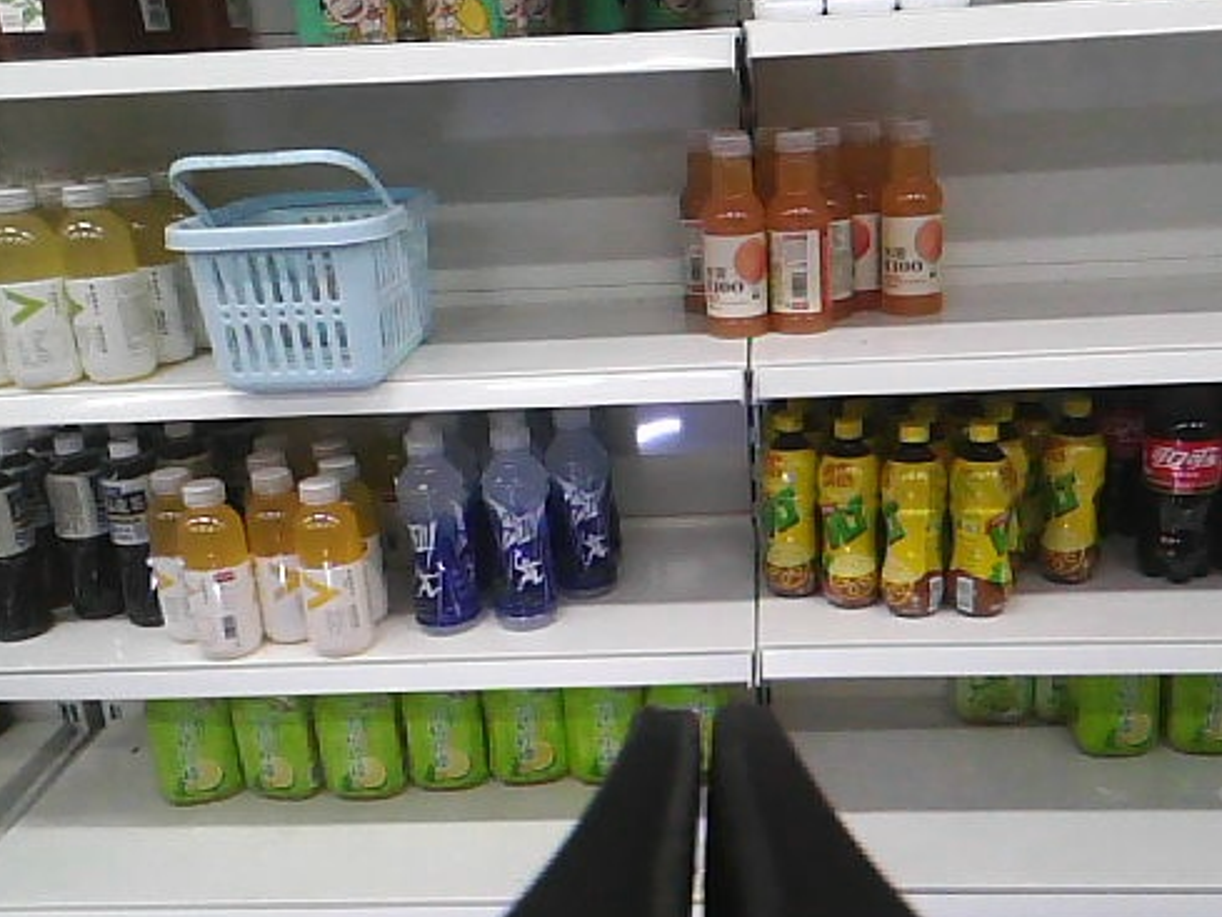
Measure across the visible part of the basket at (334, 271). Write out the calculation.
Real span ~ 20.2 cm
Endpoints: (191, 271), (428, 271)
Apparent span = 428 - 191 = 237 px
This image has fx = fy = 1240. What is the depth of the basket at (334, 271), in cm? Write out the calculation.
Depth = focal length * real span / apparent span = 1240 * 20.2 / 237 = 105.7 cm
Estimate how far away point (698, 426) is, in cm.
138.7
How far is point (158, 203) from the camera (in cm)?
123.8
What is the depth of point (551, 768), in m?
1.304
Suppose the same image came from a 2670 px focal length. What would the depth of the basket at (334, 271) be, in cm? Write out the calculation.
Depth = focal length * real span / apparent span = 2670 * 20.2 / 237 = 227.6 cm
